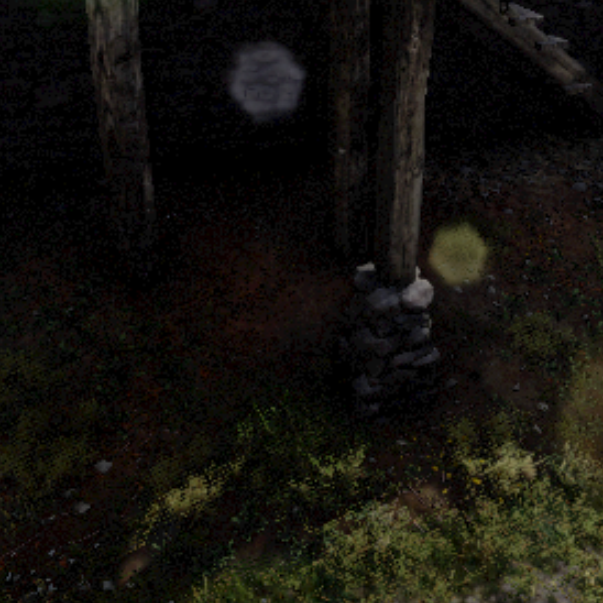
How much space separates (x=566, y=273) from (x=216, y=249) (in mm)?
4296

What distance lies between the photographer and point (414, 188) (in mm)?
5565

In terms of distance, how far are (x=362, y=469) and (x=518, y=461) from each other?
130cm

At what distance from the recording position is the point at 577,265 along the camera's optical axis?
858 centimetres

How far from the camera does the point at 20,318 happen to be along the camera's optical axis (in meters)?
7.67

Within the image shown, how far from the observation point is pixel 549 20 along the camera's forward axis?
32.1 feet

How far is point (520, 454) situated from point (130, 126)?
4779 millimetres

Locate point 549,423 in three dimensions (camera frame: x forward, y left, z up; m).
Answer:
(6.56, -2.31, -1.08)

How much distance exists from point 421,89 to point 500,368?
3274mm

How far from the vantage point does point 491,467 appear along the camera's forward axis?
5.99 metres

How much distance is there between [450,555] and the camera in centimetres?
543

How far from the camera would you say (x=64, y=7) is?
8.34 meters

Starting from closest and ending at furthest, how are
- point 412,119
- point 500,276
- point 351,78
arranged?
point 412,119, point 351,78, point 500,276

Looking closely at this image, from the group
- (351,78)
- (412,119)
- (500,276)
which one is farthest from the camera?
(500,276)

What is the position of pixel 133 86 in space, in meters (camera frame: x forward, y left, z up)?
(6.86, 1.63, 2.14)

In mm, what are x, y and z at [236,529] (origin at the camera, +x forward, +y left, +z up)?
(5702, 440, -1627)

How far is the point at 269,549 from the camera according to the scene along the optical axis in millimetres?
5591

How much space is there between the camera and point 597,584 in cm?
518

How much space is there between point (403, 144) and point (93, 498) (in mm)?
3617

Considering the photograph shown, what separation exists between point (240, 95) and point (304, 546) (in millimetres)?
6099

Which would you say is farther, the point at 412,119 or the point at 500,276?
the point at 500,276
